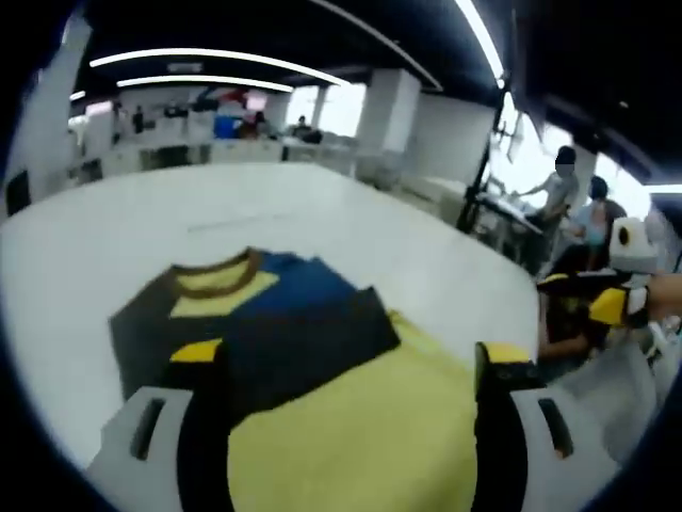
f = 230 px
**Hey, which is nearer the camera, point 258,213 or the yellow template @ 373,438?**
I'd say the yellow template @ 373,438.

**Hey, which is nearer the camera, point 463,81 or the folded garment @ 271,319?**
I'd say the folded garment @ 271,319.

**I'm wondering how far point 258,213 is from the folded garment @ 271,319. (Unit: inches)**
About 12.3 in apart.

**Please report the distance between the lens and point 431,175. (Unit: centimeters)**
Approximately 469.6 cm.

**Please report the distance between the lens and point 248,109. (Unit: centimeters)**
The camera is 395.2 cm from point 248,109.

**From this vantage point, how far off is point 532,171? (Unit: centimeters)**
Roughly 295.9 cm from the viewpoint.

